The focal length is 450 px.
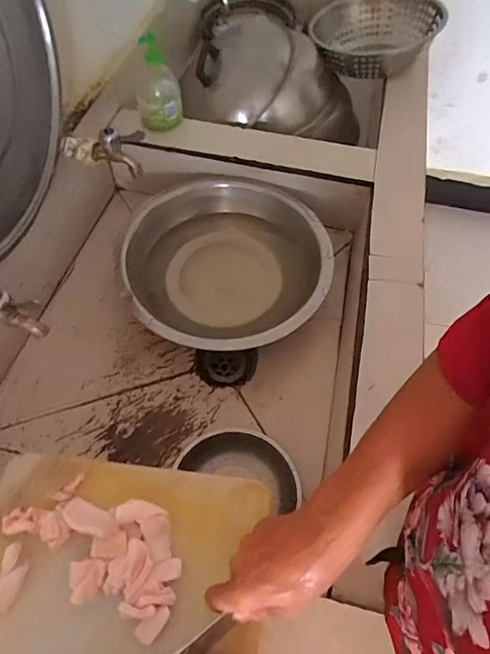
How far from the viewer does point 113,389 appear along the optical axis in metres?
0.754

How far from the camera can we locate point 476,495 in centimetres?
23.4

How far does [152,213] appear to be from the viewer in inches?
34.39

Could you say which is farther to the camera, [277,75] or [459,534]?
[277,75]

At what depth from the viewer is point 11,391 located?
743 mm

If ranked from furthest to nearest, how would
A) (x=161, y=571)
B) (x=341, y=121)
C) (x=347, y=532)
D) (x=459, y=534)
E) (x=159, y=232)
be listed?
(x=341, y=121)
(x=159, y=232)
(x=161, y=571)
(x=347, y=532)
(x=459, y=534)

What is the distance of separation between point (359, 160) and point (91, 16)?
569mm

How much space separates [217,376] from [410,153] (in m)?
0.591

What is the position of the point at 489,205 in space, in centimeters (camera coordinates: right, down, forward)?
(96.9, -48.3, 176.6)

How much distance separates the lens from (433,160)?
1.721m

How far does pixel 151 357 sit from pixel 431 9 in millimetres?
1097

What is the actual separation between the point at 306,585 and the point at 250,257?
2.119ft

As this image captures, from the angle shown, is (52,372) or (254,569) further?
(52,372)

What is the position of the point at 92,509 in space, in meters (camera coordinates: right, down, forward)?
(-0.165, 0.197, 0.482)

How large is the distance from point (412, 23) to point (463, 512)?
128.0 cm

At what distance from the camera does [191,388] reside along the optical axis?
758 mm

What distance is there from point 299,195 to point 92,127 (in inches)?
19.93

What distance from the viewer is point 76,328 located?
0.812 meters

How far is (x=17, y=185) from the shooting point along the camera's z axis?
687 millimetres

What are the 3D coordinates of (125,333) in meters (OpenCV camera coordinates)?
(-0.219, 0.012, 0.815)

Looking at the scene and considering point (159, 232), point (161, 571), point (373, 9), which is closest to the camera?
point (161, 571)

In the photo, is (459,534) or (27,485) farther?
(27,485)

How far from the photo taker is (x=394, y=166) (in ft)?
3.019
